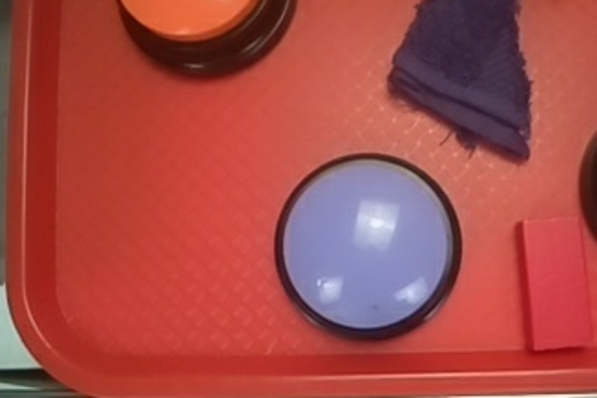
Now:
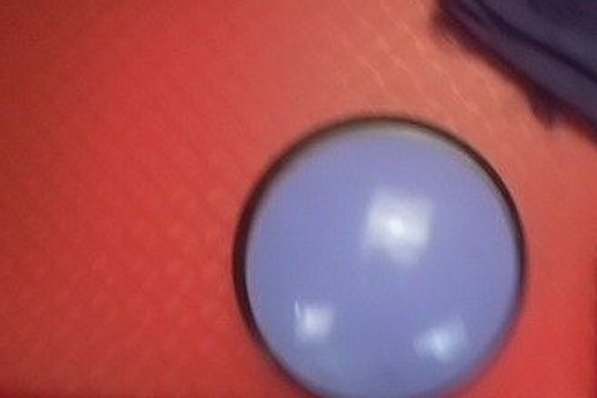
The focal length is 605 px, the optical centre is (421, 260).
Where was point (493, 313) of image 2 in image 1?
[436, 267]
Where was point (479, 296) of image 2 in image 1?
[426, 257]
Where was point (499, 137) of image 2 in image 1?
[438, 161]
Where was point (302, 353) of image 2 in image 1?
[324, 307]
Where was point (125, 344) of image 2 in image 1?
[210, 315]
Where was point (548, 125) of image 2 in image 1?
[470, 149]
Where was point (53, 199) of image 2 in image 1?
[158, 228]
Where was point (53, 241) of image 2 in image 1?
[160, 254]
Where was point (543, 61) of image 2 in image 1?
[459, 110]
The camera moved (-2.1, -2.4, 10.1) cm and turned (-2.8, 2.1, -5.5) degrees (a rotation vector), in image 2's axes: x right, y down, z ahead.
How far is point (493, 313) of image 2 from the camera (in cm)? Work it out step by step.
In image 1: (436, 267)
Lens distortion: small
Without the rotation = (436, 267) rotated by (2.8, -2.1, 5.5) degrees = (415, 238)
Parallax in x = 415 − 493 = -78 px
Pixels from centre = 415 − 421 = -6 px
Depth = (focal length × move right − pixels from centre × move ahead) / parallax = (605 × (-2.1) − (-6) × 10.1) / (-78) = (-1270.5 − (-60.6)) / (-78) = -1209.9 / (-78) = 15.5 cm
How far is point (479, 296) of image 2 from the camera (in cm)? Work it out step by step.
In image 1: (426, 257)
Lens distortion: small
Without the rotation = (426, 257) rotated by (2.8, -2.1, 5.5) degrees = (406, 227)
Parallax in x = 406 − 479 = -73 px
Pixels from centre = 406 − 421 = -15 px
Depth = (focal length × move right − pixels from centre × move ahead) / parallax = (605 × (-2.1) − (-15) × 10.1) / (-73) = (-1270.5 − (-151.5)) / (-73) = -1119 / (-73) = 15.3 cm
